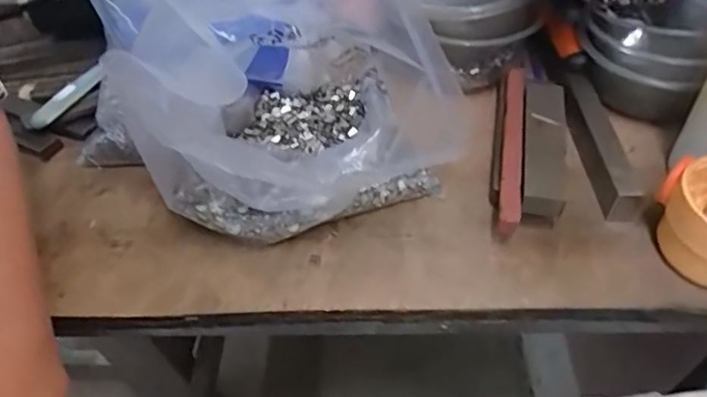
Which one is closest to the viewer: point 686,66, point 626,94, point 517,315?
point 517,315

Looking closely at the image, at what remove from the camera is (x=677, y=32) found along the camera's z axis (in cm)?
33.8

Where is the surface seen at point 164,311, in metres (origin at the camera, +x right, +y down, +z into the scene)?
(-0.106, 0.063, 0.314)

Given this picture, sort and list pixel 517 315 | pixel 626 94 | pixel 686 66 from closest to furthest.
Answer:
pixel 517 315 < pixel 686 66 < pixel 626 94

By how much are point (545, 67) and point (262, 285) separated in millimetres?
275

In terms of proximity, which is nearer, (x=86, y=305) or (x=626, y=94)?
(x=86, y=305)

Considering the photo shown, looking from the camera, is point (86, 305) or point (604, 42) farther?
point (604, 42)

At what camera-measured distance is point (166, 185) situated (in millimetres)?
347

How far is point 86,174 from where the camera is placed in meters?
0.39

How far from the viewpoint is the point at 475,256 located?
13.20 inches

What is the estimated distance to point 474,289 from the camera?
1.042ft

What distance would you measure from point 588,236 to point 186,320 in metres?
0.24

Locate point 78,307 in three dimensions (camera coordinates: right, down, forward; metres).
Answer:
(-0.158, 0.063, 0.323)

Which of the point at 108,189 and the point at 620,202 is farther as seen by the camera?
the point at 108,189

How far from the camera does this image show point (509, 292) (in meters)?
0.32

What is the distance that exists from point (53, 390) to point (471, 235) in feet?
0.77

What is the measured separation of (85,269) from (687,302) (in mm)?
344

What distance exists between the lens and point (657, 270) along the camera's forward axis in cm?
32.0

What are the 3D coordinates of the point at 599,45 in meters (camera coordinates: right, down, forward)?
(0.168, -0.104, 0.383)

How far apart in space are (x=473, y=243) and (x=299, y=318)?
114 mm

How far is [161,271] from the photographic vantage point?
33.4cm

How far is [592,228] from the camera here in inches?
13.54

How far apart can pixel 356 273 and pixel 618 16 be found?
0.24m
